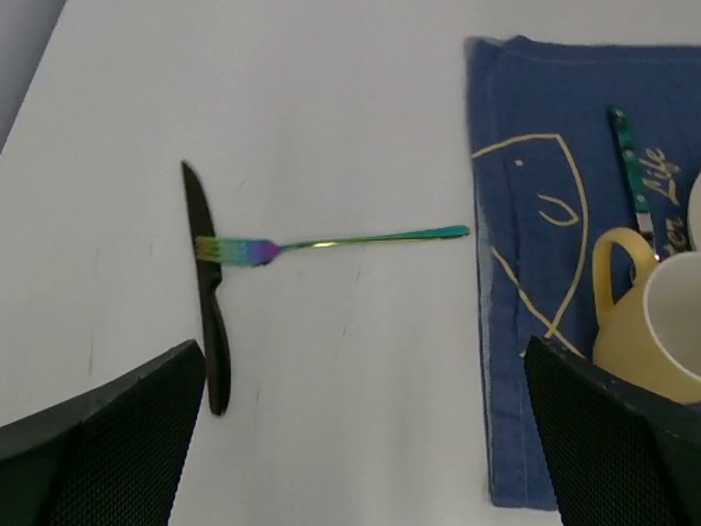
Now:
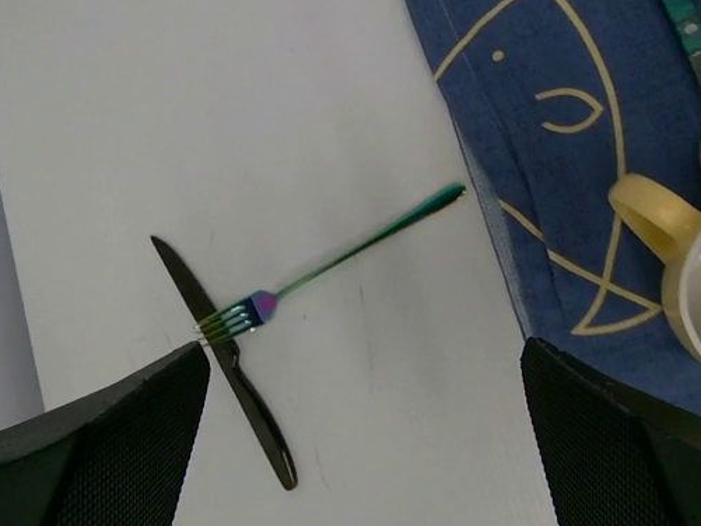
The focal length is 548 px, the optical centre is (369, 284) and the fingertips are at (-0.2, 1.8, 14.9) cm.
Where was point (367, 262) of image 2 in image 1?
[372, 253]
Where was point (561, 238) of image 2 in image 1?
[531, 287]
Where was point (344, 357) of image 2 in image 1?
[321, 318]
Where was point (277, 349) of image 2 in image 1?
[260, 289]
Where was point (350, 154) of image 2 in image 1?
[390, 176]
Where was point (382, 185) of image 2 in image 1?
[406, 206]
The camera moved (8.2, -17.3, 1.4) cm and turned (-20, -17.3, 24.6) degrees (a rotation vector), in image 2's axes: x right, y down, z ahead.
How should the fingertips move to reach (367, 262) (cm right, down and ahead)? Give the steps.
Same point in image 1: (372, 253)
Lens distortion: small
With the camera's turn undone = (372, 253) rotated by (20, 17.3, -24.6) degrees = (487, 11)
Shift in y = 11 − 262 = -251 px
Pixels from centre = 11 − 284 = -273 px
Depth = (focal length × move down − pixels from centre × move ahead) ÷ shift = (548 × (-17.3) − (-273) × 1.4) ÷ (-251) = (-9480.4 − (-382.2)) ÷ (-251) = -9098.2 ÷ (-251) = 36.2 cm
Right of the camera = (x − centre x) × depth ÷ focal length = (367 − 369) × 36.2 ÷ 548 = -0.1 cm
Down from the camera = (y − centre y) × depth ÷ focal length = (262 − 284) × 36.2 ÷ 548 = -1.5 cm
Offset = (right, down, depth) − fingertips = (-0.1, -1.5, 36.2) − (-0.2, 1.8, 14.9) = (0.1, -3.3, 21.3) cm
If I closed now, would that point be between the fingertips? no
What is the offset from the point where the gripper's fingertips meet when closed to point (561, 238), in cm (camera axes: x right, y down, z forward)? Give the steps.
Same point in image 1: (531, 287)
Lens distortion: small
With the camera's turn undone = (531, 287) rotated by (20, 17.3, -24.6) degrees = (693, -53)
Shift in y = -53 − 238 = -291 px
Pixels from centre = -53 − 284 = -337 px
Depth = (focal length × move down − pixels from centre × move ahead) ÷ shift = (548 × (-17.3) − (-337) × 1.4) ÷ (-291) = (-9480.4 − (-471.8)) ÷ (-291) = -9008.6 ÷ (-291) = 31.0 cm
Right of the camera = (x − centre x) × depth ÷ focal length = (561 − 369) × 31.0 ÷ 548 = 10.9 cm
Down from the camera = (y − centre y) × depth ÷ focal length = (238 − 284) × 31.0 ÷ 548 = -2.6 cm
Offset = (right, down, depth) − fingertips = (10.9, -2.6, 31.0) − (-0.2, 1.8, 14.9) = (11.1, -4.4, 16.1) cm
If I closed now, would that point be between the fingertips? no
